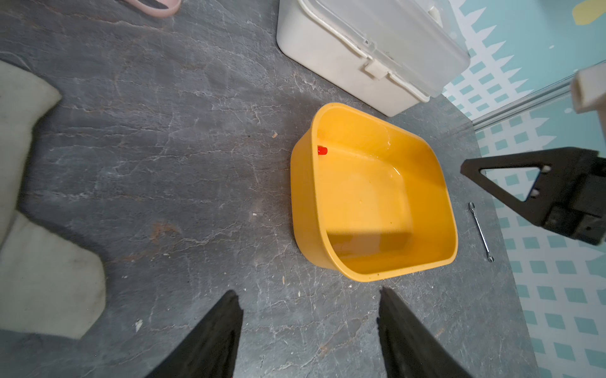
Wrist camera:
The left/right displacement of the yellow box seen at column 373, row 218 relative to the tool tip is 95 millimetres to the right.
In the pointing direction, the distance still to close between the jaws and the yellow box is 182 millimetres.
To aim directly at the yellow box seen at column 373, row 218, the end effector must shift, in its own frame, down.
